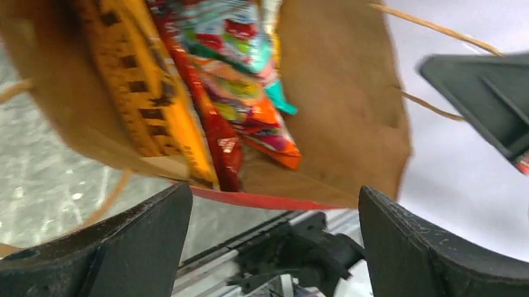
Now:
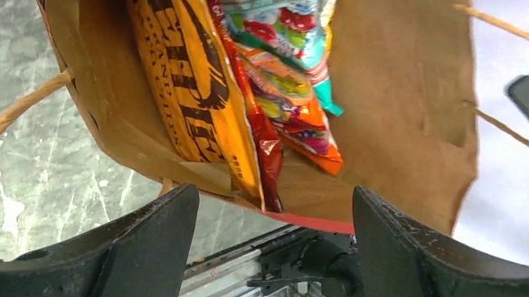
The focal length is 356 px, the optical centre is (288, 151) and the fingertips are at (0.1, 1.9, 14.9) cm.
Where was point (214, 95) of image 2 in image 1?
[165, 94]
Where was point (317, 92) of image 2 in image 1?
[269, 93]
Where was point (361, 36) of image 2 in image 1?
[304, 40]
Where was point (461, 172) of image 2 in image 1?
[400, 151]
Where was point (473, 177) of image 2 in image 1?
[408, 153]
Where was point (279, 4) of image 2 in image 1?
[223, 16]
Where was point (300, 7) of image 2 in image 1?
[240, 17]
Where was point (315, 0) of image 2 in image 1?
[253, 10]
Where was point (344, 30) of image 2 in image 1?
[290, 36]
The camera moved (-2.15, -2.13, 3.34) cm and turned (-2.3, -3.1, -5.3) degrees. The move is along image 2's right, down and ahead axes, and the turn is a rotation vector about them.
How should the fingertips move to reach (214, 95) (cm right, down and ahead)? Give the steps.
In image 1: (165, 94)
Lens distortion: small
Without the rotation = (165, 94) rotated by (2.3, 3.1, 5.3) degrees = (192, 70)
Shift in y = 70 − 95 = -25 px
Pixels from centre = 70 − 151 = -81 px
Depth = (focal length × move down − pixels from centre × move ahead) / shift = (356 × (-2.13) − (-81) × 3.34) / (-25) = (-758.28 − (-270.54)) / (-25) = -487.74 / (-25) = 19.5 cm
Right of the camera = (x − centre x) × depth / focal length = (214 − 288) × 19.5 / 356 = -4.1 cm
Down from the camera = (y − centre y) × depth / focal length = (95 − 151) × 19.5 / 356 = -3.1 cm
From the fingertips = (right, down, depth) − fingertips = (-4.1, -3.1, 19.5) − (0.1, 1.9, 14.9) = (-4.2, -5.0, 4.6) cm
If I closed now, would that point be between the fingertips? no
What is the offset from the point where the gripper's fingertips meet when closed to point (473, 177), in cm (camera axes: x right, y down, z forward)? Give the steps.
In image 1: (408, 153)
Lens distortion: small
Without the rotation = (408, 153) rotated by (2.3, 3.1, 5.3) degrees = (430, 151)
Shift in x = 430 − 473 = -43 px
Pixels from centre = 430 − 288 = 142 px
Depth = (focal length × move right − pixels from centre × move ahead) / shift = (356 × (-2.15) − 142 × 3.34) / (-43) = (-765.4 − 474.28) / (-43) = -1239.68 / (-43) = 28.8 cm
Right of the camera = (x − centre x) × depth / focal length = (473 − 288) × 28.8 / 356 = 15.0 cm
Down from the camera = (y − centre y) × depth / focal length = (177 − 151) × 28.8 / 356 = 2.1 cm
From the fingertips = (right, down, depth) − fingertips = (15.0, 2.1, 28.8) − (0.1, 1.9, 14.9) = (14.9, 0.2, 13.9) cm
If I closed now, would that point be between the fingertips? no
